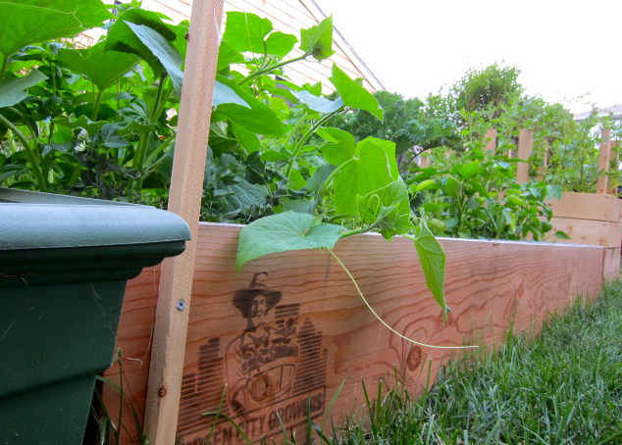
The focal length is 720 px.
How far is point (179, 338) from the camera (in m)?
0.744
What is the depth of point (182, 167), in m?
0.734
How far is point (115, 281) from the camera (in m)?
0.586
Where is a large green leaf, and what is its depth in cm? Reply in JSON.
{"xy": [284, 236], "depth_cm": 82.1}
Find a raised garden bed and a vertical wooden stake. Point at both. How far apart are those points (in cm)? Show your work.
Raised garden bed: pixel (592, 224), depth ≈ 267.6 cm
Vertical wooden stake: pixel (604, 161), depth ≈ 293.5 cm
Gap across the image ≈ 30.1 cm
Depth gap = 293.5 − 267.6 = 25.9 cm
Straight-line distance = √(gap across the image² + depth gap²) = √(30.1² + 25.9²) = 39.7 cm
